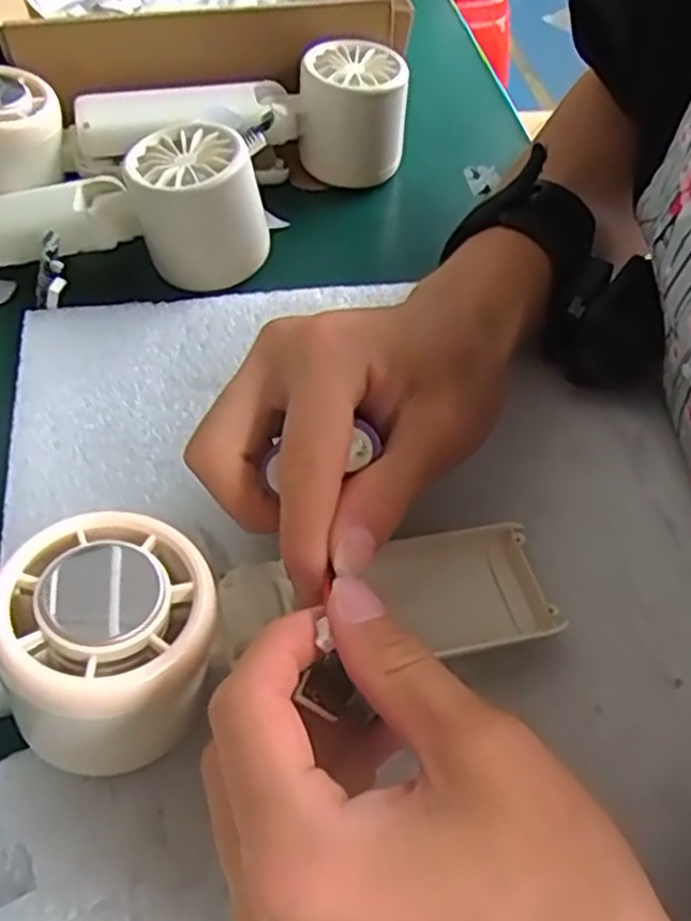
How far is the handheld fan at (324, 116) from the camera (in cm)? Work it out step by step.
Edges: (75, 114), (405, 114)
Real span ~ 17.0 cm
Span in the image = 405 - 75 = 330 px
Focal length ~ 780 px
Distance from the camera = focal length * real span / span in the image = 780 * 17.0 / 330 = 40.2 cm
